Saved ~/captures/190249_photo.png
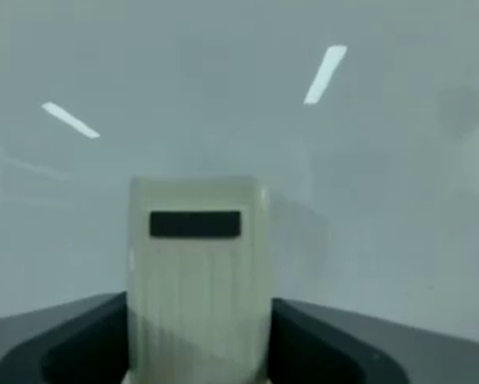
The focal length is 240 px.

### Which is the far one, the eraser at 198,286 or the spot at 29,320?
The eraser at 198,286.

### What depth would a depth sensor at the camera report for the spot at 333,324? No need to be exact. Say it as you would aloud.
Eight centimetres.

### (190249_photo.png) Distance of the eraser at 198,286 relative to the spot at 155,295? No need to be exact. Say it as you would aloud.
Two centimetres.

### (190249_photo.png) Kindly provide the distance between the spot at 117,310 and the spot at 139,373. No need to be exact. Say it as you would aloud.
Three centimetres.

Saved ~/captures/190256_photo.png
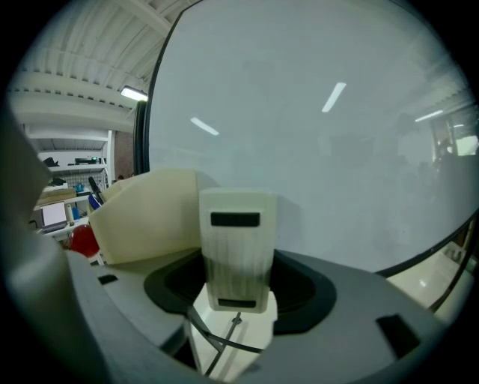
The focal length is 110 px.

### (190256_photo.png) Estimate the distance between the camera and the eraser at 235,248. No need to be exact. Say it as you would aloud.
Seven centimetres.

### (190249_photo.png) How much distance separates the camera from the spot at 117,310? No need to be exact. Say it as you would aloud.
Nine centimetres.

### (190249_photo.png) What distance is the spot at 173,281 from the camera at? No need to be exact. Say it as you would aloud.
Nine centimetres.

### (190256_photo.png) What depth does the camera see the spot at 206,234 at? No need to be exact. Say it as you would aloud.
Seven centimetres.

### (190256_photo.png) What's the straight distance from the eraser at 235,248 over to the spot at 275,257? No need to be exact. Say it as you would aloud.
Three centimetres.

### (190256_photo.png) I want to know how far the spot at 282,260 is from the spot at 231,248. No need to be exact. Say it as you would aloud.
Four centimetres.

